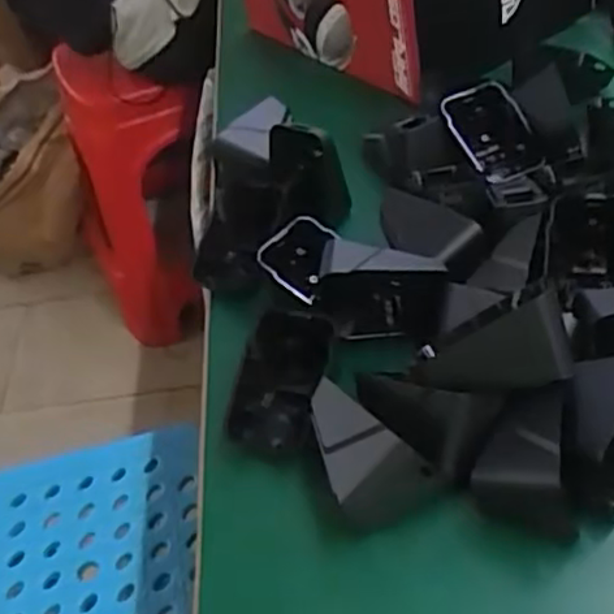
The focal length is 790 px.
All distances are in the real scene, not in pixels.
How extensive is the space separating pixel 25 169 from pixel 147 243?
28.7cm

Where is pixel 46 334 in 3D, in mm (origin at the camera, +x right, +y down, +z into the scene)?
(-510, 61, 1587)

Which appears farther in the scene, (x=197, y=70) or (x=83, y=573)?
(x=197, y=70)

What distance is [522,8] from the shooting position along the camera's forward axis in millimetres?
598

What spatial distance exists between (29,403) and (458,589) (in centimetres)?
129.3

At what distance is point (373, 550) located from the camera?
12.74 inches

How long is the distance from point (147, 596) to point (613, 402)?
47.1 centimetres

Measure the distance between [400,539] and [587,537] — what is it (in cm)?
7.7

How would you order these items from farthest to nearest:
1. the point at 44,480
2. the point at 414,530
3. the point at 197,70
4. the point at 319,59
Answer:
the point at 197,70 > the point at 44,480 > the point at 319,59 > the point at 414,530

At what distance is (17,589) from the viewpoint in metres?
0.672

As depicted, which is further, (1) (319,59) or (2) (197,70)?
(2) (197,70)

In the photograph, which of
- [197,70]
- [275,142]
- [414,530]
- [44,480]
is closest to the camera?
[414,530]

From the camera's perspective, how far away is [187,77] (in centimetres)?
134.9

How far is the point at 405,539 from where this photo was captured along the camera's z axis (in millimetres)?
324

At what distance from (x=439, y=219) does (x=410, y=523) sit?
0.554 feet

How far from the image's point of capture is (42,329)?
159.6 centimetres

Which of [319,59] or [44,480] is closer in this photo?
[319,59]

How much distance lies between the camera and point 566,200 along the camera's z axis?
1.349 ft

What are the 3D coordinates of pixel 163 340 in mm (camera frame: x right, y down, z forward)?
(-280, 70, 1575)

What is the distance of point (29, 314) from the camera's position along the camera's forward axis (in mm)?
1628

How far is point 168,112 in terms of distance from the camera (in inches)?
51.06

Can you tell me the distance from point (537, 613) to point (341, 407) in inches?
4.51

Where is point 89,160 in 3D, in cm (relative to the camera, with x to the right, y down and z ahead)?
(-35.7, -23.7, 135.3)
